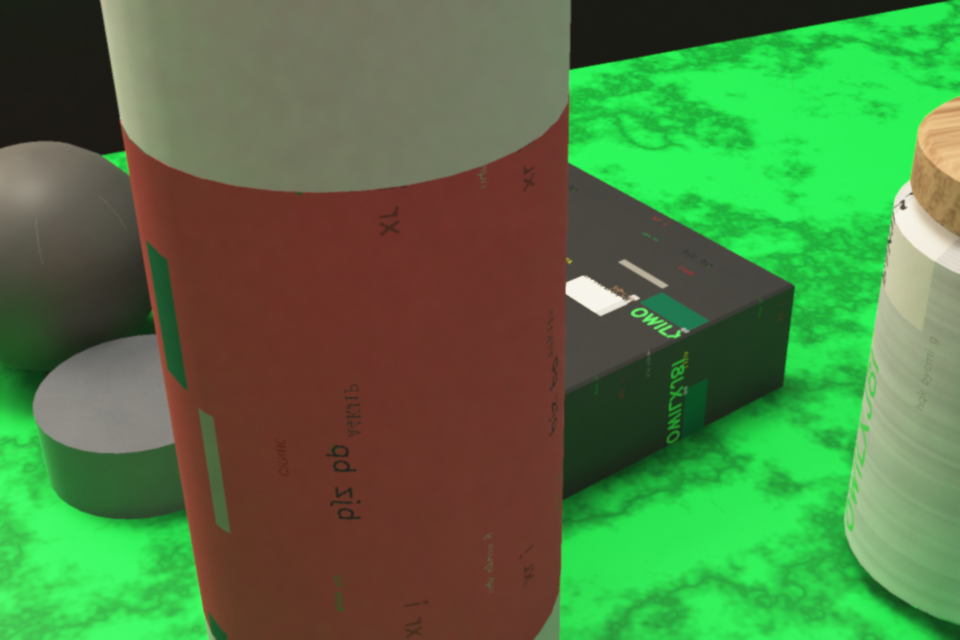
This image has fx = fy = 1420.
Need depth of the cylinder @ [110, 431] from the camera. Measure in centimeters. Somewhere near 37.4 cm.
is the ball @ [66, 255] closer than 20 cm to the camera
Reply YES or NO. NO
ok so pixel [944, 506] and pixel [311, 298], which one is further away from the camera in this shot Pixel [944, 506] sits farther back.
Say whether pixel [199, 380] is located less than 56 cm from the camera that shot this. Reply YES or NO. YES
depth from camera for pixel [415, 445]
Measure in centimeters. Somewhere near 23.9 cm.
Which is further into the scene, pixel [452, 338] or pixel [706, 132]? I think pixel [706, 132].
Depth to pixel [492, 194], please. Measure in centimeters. Pixel [492, 194] sits about 22.1 cm away.
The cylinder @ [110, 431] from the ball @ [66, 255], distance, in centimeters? Roughly 5.6 cm.
